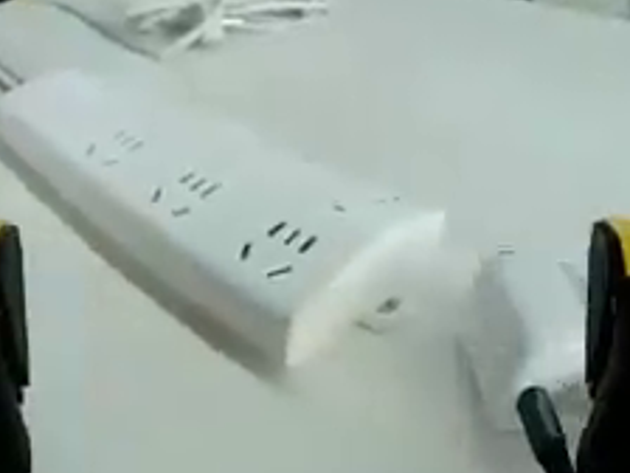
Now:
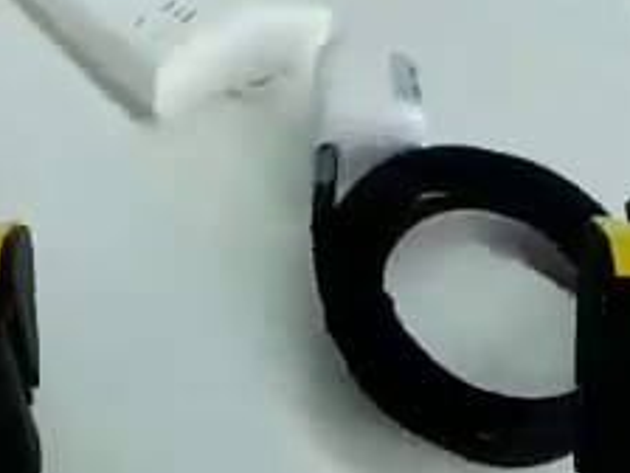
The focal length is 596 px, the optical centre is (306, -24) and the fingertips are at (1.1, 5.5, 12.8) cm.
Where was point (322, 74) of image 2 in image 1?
[499, 312]
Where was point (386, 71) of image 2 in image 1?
[570, 289]
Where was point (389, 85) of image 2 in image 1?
[580, 314]
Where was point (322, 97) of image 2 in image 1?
[514, 333]
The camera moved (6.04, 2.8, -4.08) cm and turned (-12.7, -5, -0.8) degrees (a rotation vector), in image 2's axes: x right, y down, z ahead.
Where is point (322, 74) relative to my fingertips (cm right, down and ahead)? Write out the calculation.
In image 1: (499, 312)
Lens distortion: too large to triangulate
Estimated depth ≈ 19.0 cm
Right of the camera = (x - centre x) × depth / focal length = (322 - 306) × 19.0 / 596 = 0.5 cm
Down from the camera = (y - centre y) × depth / focal length = (74 - (-24)) × 19.0 / 596 = 3.1 cm
From the fingertips = (right, down, depth) - fingertips = (0.5, 3.1, 19.0) - (1.1, 5.5, 12.8) = (-0.6, -2.4, 6.2) cm
Would the fingertips close on that exact spot? no
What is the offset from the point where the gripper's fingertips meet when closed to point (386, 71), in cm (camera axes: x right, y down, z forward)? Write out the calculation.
In image 1: (570, 289)
Lens distortion: too large to triangulate
Estimated depth ≈ 18.8 cm
Right of the camera = (x - centre x) × depth / focal length = (386 - 306) × 18.8 / 596 = 2.5 cm
Down from the camera = (y - centre y) × depth / focal length = (71 - (-24)) × 18.8 / 596 = 3.0 cm
From the fingertips = (right, down, depth) - fingertips = (2.5, 3.0, 18.8) - (1.1, 5.5, 12.8) = (1.4, -2.5, 6.0) cm
Would the fingertips close on that exact spot? no
